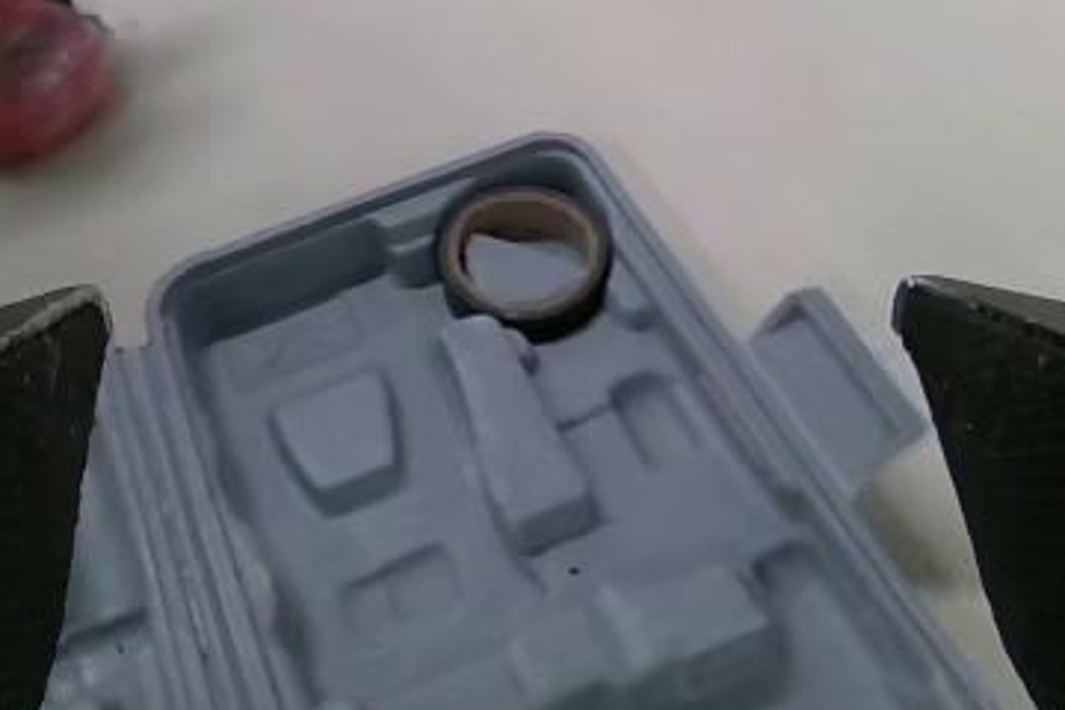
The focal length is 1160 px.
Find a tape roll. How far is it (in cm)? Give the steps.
Pixel: (522, 214)
Edge pixels: (439, 264), (607, 264)
Size in pixels = 607 - 439 = 168 px
True size ≈ 4.1 cm
Depth = focal length · true size / size in pixels = 1160 · 4.1 / 168 = 28.3 cm
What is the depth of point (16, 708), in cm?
7.8
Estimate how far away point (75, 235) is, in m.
0.33
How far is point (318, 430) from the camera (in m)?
0.27
